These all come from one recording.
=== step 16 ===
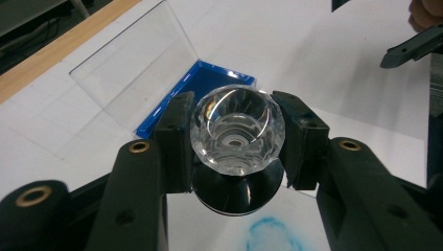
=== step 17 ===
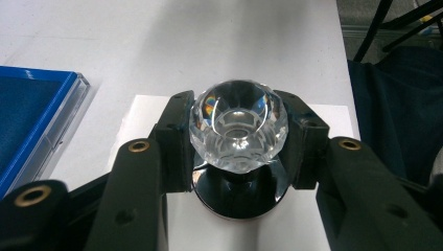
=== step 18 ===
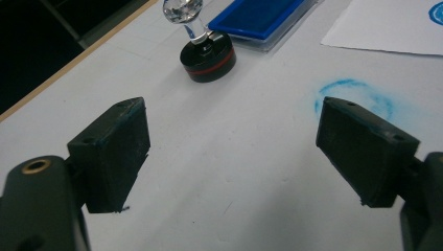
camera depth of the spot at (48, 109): 0.308m
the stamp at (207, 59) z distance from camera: 0.207m
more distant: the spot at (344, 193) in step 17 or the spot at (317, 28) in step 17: the spot at (317, 28) in step 17
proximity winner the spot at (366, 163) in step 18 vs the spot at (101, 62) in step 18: the spot at (366, 163) in step 18
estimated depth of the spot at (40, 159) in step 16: 0.256m
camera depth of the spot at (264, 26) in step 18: 0.221m
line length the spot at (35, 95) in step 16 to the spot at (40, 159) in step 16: 0.117m
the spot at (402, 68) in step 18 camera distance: 0.157m
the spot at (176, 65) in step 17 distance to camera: 0.180m
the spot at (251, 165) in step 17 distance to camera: 0.081m
